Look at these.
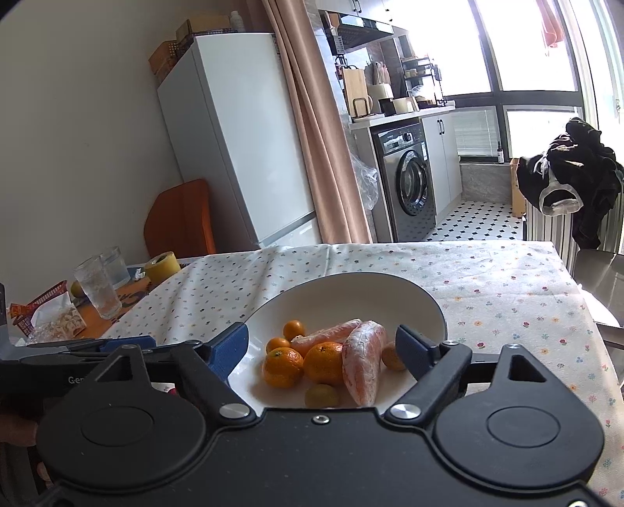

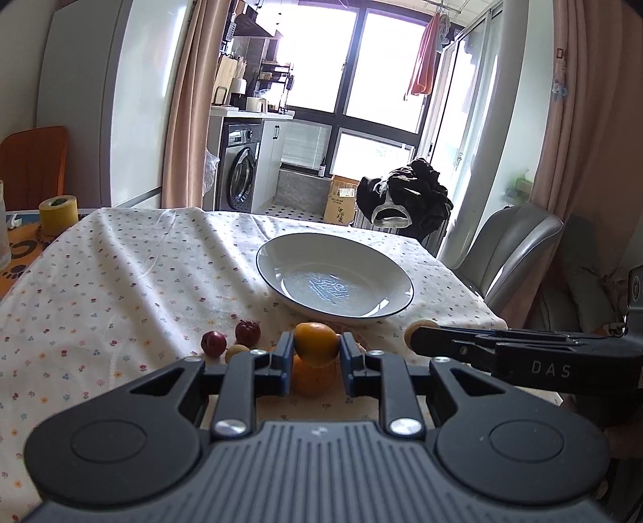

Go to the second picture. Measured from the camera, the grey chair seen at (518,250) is 93.6 centimetres away.
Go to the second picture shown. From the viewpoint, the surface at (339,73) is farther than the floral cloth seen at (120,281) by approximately 211.3 centimetres.
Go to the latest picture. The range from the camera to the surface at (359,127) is 260.7 centimetres.
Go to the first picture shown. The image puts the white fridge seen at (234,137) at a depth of 96.8 centimetres.
